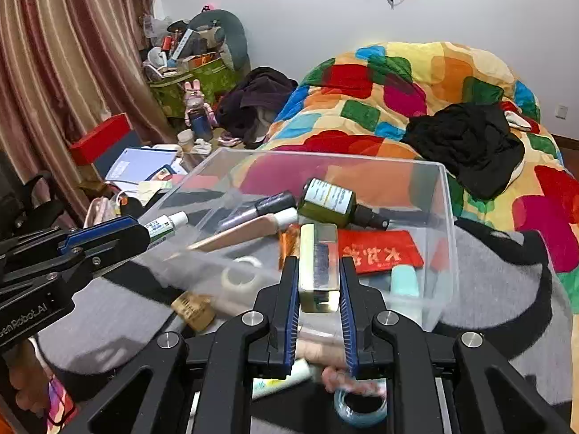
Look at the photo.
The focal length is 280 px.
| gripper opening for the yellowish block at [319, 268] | 17 mm |
